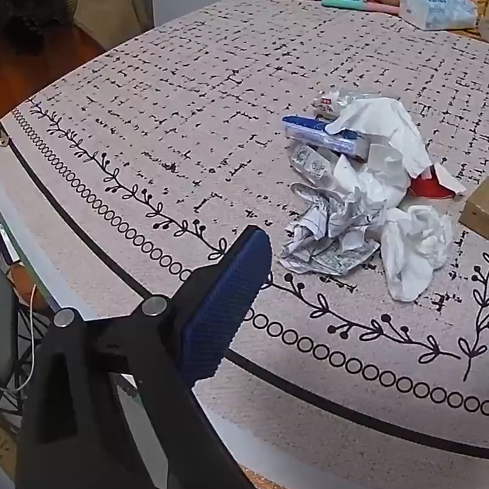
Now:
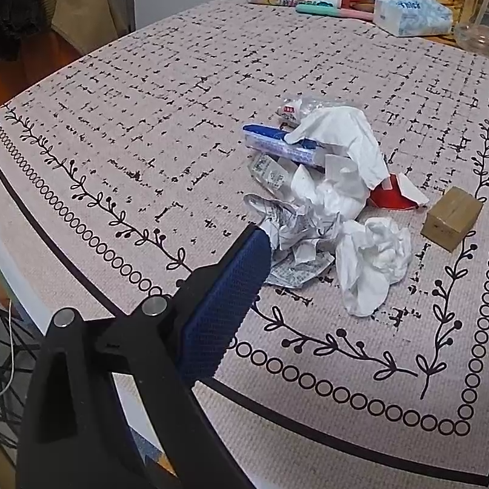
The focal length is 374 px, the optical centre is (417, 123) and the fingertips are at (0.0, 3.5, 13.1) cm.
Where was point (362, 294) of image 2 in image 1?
[407, 279]
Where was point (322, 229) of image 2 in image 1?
[369, 216]
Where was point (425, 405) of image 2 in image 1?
[468, 387]
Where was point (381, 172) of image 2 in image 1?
[424, 162]
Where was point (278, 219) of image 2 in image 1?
[325, 207]
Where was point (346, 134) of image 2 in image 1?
[388, 124]
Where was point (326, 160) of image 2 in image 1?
[371, 150]
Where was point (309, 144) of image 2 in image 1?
[350, 134]
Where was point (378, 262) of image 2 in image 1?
[422, 248]
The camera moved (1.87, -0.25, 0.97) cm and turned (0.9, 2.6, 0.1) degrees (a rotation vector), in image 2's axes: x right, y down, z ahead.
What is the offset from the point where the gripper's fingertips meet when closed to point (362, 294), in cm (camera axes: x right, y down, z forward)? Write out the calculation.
Match in image 1: (407, 279)
Lens distortion: too large to triangulate
Depth by eye ≈ 22.2 cm
Right of the camera ≈ -3.5 cm
Down from the camera ≈ 11.0 cm
From the fingertips = (right, down, depth) - fingertips = (-3.5, 11.0, 22.2) - (0.0, 3.5, 13.1) = (-3.5, 7.5, 9.1) cm
Would closing now pinch that exact spot? no
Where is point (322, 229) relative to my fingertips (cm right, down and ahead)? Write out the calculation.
Match in image 1: (369, 216)
Lens distortion: too large to triangulate
Depth by eye ≈ 23.0 cm
Right of the camera ≈ -6.2 cm
Down from the camera ≈ 6.8 cm
From the fingertips = (right, down, depth) - fingertips = (-6.2, 6.8, 23.0) - (0.0, 3.5, 13.1) = (-6.2, 3.3, 9.9) cm
Would closing now pinch that exact spot? no
